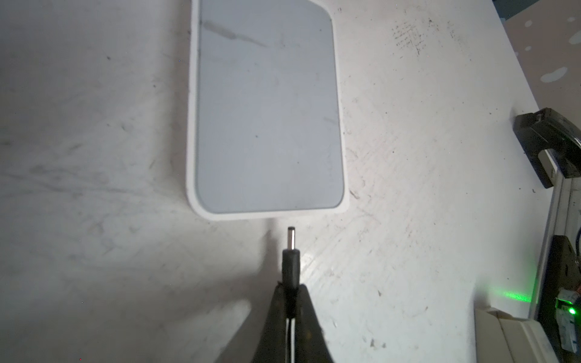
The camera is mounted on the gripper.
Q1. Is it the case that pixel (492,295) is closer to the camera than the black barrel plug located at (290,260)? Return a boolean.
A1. false

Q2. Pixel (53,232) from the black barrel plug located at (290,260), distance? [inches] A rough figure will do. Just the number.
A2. 3

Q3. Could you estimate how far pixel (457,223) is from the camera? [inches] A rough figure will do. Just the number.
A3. 7

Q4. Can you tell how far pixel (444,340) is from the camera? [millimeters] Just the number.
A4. 146

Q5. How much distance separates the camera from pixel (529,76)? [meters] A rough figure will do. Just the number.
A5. 0.35

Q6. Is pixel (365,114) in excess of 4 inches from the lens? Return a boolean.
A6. true

